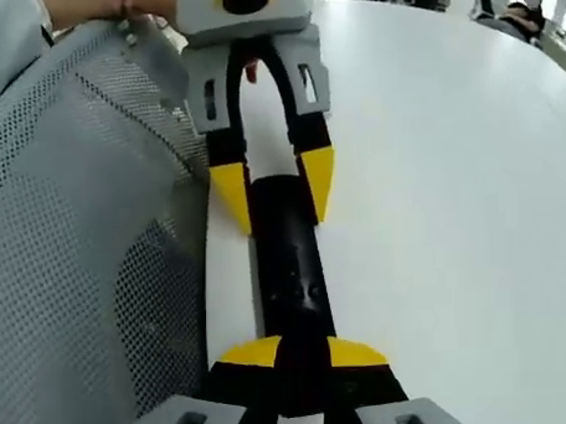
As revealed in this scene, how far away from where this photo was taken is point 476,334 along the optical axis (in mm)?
120

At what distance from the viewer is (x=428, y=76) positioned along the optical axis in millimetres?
276

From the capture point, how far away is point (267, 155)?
21.4 cm

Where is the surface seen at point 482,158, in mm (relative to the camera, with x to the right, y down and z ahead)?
(192, -53, 195)

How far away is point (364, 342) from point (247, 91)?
26.8 cm

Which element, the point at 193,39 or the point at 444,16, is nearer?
the point at 193,39

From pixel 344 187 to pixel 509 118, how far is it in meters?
0.272

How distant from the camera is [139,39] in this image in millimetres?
169

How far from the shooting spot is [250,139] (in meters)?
0.226

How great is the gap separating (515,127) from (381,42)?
0.806 feet

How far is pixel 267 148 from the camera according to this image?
21.8 centimetres

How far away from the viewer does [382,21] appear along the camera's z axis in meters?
0.409

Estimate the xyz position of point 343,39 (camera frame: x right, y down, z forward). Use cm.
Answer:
(9.2, -27.9, 34.5)

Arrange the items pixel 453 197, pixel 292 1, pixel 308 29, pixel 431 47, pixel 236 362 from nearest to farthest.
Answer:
pixel 236 362 → pixel 292 1 → pixel 308 29 → pixel 453 197 → pixel 431 47

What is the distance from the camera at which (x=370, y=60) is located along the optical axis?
29.9cm

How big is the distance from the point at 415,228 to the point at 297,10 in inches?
6.18

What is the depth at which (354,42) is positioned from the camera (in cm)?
33.6

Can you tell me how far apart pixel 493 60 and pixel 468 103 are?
277 millimetres

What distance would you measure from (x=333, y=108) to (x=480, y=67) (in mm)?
335

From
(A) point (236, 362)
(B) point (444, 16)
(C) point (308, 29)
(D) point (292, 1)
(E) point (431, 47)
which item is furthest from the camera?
(B) point (444, 16)

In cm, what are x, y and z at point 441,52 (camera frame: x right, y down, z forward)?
(26.7, -27.6, 32.6)

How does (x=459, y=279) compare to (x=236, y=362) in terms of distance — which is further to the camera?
(x=459, y=279)
